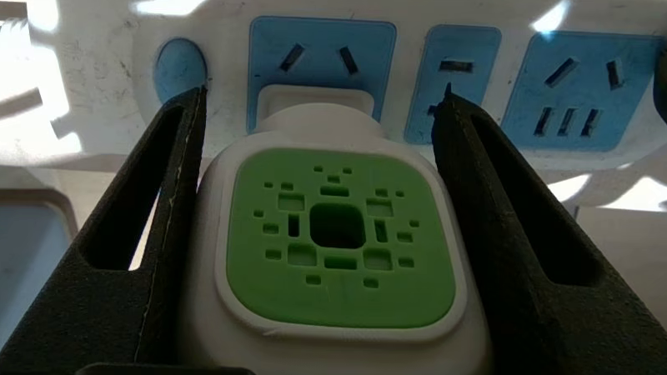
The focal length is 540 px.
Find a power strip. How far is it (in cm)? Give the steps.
Pixel: (161, 12)
Opposite edges: (39, 42), (654, 62)
Size in pixels = √((654 - 39)² + (62 - 42)²) = 615 px
True size ≈ 15.3 cm
Depth = focal length · true size / size in pixels = 540 · 15.3 / 615 = 13.4 cm
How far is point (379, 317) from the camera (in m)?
0.07
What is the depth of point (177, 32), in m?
0.13
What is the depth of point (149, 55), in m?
0.13
